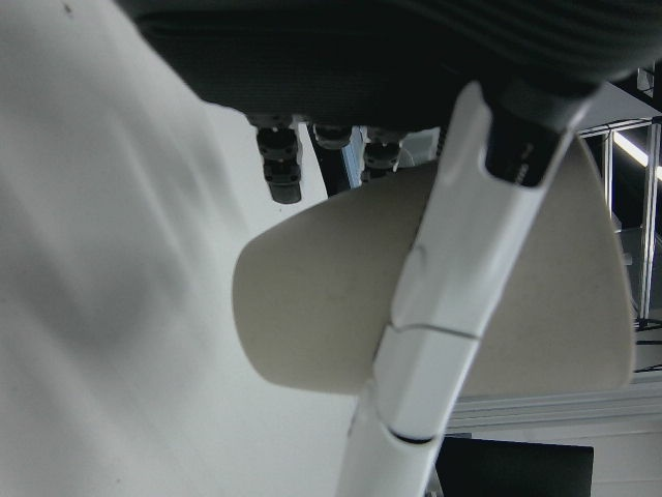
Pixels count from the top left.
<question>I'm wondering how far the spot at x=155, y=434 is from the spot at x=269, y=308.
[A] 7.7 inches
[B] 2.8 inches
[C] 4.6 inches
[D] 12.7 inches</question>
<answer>C</answer>
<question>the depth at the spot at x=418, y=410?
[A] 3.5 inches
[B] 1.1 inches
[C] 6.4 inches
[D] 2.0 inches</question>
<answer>A</answer>
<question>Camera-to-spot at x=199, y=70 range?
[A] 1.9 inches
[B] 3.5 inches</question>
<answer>B</answer>
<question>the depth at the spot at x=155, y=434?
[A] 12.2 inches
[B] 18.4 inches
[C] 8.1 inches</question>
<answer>C</answer>
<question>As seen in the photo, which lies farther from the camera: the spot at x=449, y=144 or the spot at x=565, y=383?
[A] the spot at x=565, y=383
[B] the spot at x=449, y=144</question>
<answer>A</answer>
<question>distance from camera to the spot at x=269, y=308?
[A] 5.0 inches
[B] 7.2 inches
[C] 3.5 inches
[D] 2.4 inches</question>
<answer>A</answer>
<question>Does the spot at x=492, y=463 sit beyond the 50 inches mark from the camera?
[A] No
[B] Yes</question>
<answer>A</answer>
